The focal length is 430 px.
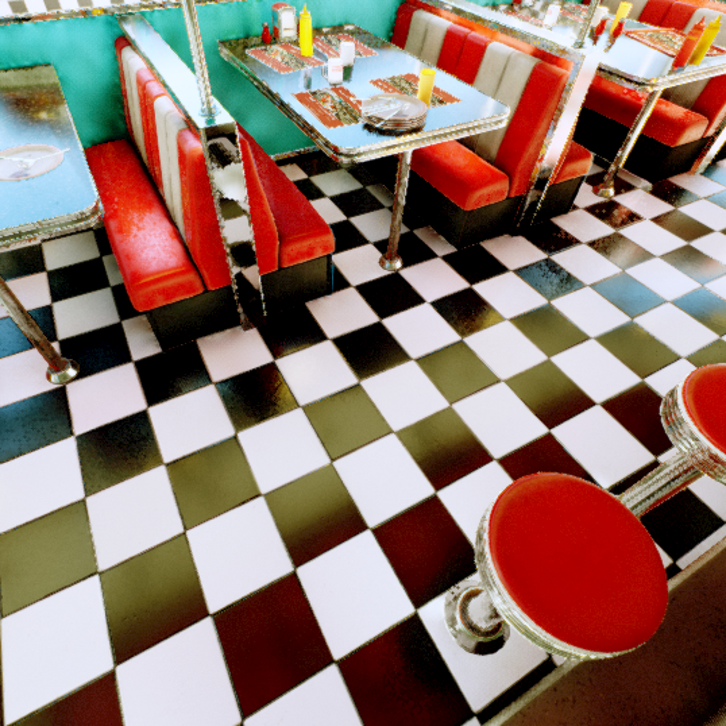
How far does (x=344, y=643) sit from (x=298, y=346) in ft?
4.60

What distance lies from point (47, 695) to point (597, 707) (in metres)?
1.73

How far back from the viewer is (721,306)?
2.78 meters

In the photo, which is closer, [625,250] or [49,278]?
[49,278]

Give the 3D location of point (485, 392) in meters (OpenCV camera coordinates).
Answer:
(0.62, 0.15, 2.25)

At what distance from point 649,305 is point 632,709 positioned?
2188mm

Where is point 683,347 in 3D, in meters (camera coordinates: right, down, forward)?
(1.79, -0.09, 2.54)

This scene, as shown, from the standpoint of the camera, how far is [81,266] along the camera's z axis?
2667mm

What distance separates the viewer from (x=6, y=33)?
2236mm

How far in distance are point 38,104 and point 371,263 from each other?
1.95 metres

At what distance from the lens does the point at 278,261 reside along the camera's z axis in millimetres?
2280

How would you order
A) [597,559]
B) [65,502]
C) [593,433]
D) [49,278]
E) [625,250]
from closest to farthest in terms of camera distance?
1. [597,559]
2. [65,502]
3. [593,433]
4. [49,278]
5. [625,250]

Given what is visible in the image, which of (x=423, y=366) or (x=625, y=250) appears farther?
(x=625, y=250)

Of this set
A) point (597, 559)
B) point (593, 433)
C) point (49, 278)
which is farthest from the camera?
point (49, 278)

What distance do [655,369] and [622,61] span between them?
195cm

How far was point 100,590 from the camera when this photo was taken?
5.05ft

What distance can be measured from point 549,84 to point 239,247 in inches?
75.3

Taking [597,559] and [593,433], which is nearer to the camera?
[597,559]

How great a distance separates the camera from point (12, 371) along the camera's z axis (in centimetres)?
212

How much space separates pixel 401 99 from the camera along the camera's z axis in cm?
213

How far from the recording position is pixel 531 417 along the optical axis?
2.17 metres

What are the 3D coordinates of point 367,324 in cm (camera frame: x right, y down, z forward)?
(2, -22, 250)

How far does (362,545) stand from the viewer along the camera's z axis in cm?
172
